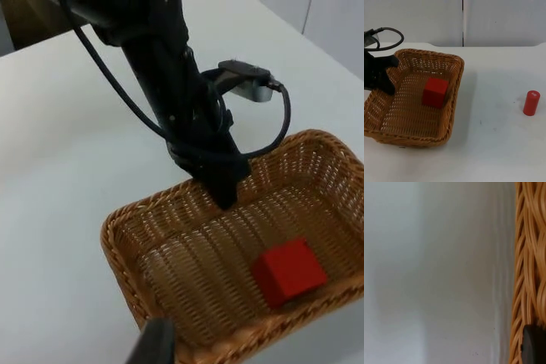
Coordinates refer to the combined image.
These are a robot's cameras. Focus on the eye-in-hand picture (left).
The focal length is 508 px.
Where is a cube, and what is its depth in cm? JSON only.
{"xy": [289, 270], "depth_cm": 50.0}
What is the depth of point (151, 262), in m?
0.566
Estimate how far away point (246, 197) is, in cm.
60.3
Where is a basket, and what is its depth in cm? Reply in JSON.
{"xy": [113, 247], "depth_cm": 50.9}
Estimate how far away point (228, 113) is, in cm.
49.6
